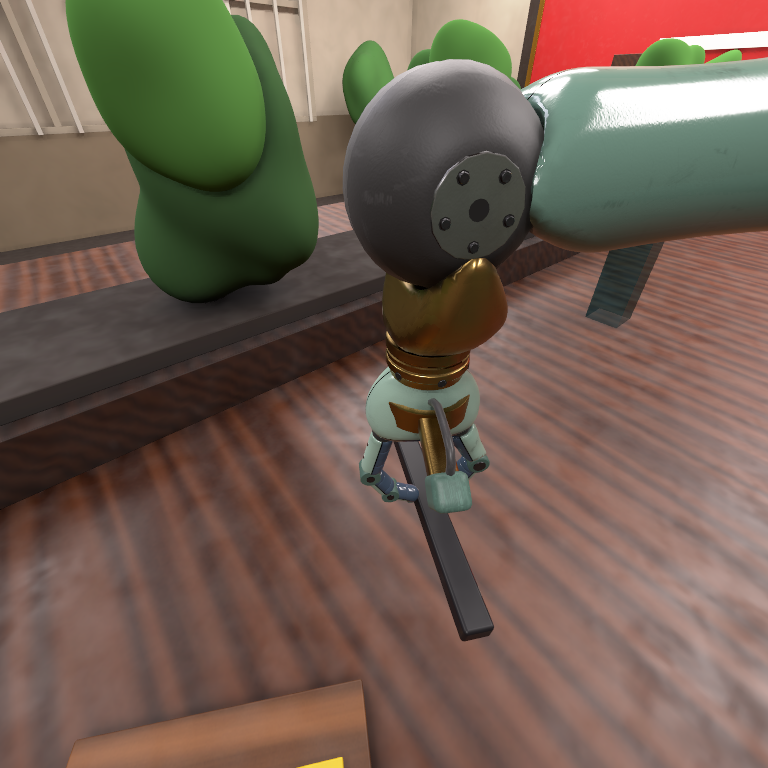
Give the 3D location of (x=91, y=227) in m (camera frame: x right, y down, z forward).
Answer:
(-2.868, -1.535, 3.730)

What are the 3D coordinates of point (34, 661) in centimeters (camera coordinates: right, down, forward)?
(-31.2, 24.8, 34.0)

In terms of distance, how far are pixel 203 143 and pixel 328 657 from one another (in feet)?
1.748

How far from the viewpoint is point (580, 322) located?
835mm

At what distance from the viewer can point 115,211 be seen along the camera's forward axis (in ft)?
12.441

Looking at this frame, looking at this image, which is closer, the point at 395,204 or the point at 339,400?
the point at 395,204

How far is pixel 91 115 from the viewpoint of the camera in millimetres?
3411

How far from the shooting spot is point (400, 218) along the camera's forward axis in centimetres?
10.9

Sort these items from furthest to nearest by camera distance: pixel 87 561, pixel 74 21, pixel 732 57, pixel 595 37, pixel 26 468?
pixel 595 37, pixel 732 57, pixel 26 468, pixel 87 561, pixel 74 21

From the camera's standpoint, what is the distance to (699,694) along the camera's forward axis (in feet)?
1.058

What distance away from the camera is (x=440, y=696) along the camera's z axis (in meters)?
0.321

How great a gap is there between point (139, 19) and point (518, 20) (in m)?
5.295

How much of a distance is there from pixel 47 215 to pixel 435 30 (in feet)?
15.822

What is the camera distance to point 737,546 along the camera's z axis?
1.401 feet

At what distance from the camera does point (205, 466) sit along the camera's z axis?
0.515 metres

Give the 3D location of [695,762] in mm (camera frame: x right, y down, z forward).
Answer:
(238, 289, 290)

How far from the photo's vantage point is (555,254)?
3.554ft

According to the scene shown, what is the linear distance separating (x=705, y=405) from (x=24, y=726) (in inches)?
35.45

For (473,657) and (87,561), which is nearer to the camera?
(473,657)

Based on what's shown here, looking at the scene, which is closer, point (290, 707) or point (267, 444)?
point (290, 707)

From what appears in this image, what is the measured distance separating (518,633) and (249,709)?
0.241m

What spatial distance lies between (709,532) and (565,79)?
530 mm

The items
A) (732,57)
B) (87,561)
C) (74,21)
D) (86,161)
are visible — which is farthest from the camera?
(86,161)
